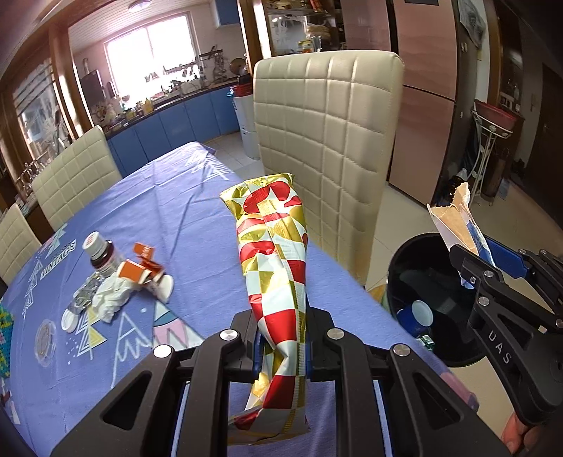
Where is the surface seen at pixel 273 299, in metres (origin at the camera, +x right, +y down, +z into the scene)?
(-0.003, 0.024, 0.082)

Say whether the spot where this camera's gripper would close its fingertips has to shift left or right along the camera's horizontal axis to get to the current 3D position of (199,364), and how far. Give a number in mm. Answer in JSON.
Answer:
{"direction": "left", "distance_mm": 27}

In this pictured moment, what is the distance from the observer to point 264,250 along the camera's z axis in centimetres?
10.4

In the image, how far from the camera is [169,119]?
231.8cm

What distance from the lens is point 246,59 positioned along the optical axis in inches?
57.38

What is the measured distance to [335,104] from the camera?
11.94 inches

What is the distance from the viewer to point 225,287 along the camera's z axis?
0.209 meters

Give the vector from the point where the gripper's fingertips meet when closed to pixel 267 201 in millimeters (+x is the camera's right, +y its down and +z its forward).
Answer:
(-10, -62, 25)

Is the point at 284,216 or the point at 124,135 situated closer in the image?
the point at 284,216

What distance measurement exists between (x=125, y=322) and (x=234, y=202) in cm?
19.3

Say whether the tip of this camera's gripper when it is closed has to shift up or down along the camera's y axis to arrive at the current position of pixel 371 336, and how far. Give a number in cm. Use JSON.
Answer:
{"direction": "down", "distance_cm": 4.6}

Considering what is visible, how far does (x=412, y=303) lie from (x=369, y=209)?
255 millimetres

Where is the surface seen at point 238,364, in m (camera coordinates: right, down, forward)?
(-0.015, 0.044, 0.066)

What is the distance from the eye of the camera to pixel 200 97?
2.371m

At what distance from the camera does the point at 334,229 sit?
1.561 ft

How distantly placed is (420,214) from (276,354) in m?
1.557

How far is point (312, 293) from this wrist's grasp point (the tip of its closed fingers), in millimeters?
70

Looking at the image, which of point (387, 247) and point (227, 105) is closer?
point (387, 247)

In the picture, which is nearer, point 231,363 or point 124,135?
point 231,363

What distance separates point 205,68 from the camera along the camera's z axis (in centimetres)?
243.4

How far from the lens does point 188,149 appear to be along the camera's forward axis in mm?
513

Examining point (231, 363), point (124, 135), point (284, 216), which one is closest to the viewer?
point (231, 363)

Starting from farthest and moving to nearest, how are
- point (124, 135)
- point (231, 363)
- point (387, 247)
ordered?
point (124, 135), point (387, 247), point (231, 363)

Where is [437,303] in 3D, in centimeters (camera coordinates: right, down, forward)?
(35.5, 14.7, 38.3)

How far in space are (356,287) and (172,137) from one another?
3.160 metres

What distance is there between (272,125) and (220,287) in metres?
0.428

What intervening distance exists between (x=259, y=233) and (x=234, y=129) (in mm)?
3324
